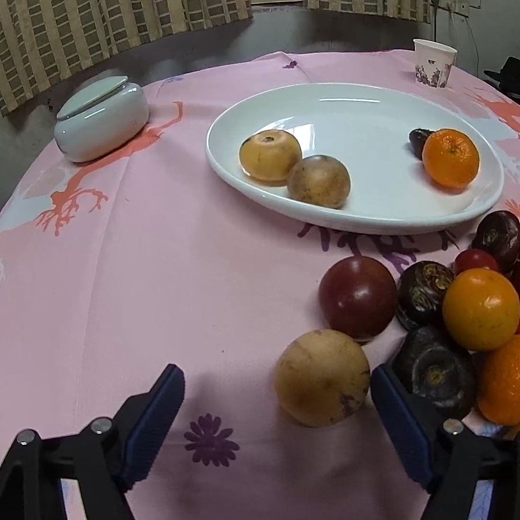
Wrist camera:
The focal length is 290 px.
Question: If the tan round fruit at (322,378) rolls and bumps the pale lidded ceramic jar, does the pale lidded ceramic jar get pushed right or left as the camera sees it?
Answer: left

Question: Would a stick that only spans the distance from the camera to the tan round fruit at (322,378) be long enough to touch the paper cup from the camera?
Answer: no

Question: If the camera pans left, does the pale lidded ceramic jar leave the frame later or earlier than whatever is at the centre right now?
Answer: later

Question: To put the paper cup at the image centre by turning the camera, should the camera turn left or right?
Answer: right

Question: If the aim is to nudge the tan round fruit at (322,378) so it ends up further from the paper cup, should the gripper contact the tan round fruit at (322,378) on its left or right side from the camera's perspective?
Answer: right

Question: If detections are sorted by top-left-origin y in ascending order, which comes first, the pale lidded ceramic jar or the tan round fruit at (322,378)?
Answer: the pale lidded ceramic jar

